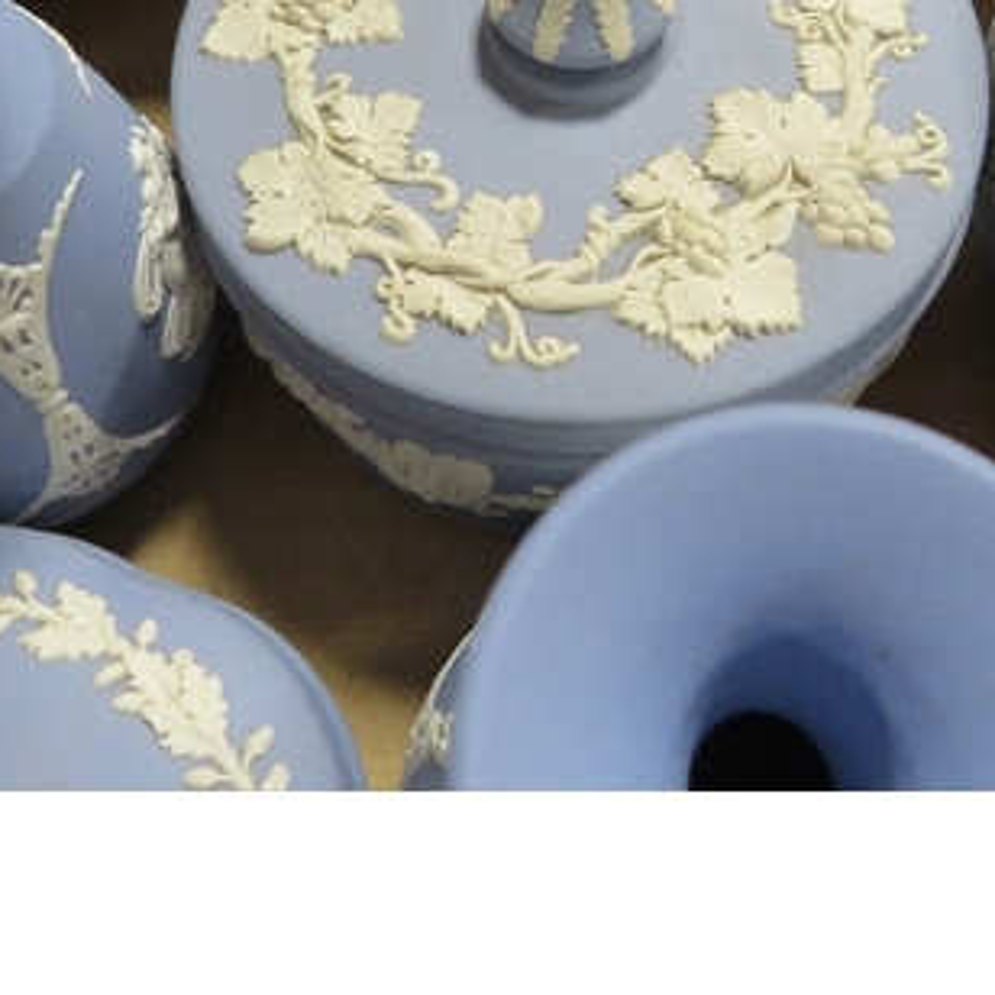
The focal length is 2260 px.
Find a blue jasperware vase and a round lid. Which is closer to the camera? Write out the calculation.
Blue jasperware vase: at (806, 631), depth: about 29.2 cm
Round lid: at (583, 104), depth: about 34.6 cm
Depths: 29.2 < 34.6
Answer: blue jasperware vase
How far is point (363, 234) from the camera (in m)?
0.33
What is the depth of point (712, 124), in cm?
34.5
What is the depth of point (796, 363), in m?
0.32
